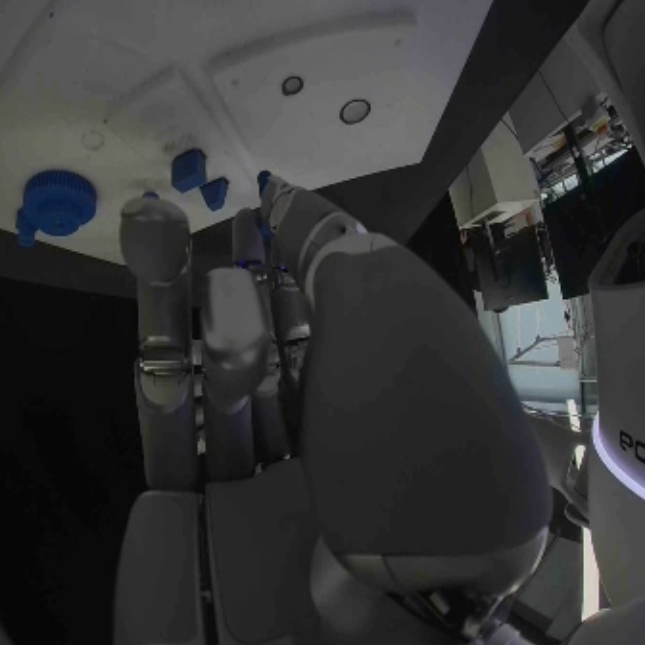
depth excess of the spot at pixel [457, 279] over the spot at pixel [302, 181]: 1012 millimeters
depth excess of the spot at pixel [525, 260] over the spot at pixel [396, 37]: 1090 millimeters
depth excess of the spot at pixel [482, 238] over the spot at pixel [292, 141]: 1277 millimeters
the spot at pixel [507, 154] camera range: 1104 millimeters
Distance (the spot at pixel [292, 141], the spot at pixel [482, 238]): 1694 millimeters
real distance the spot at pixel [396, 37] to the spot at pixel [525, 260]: 1575 millimeters
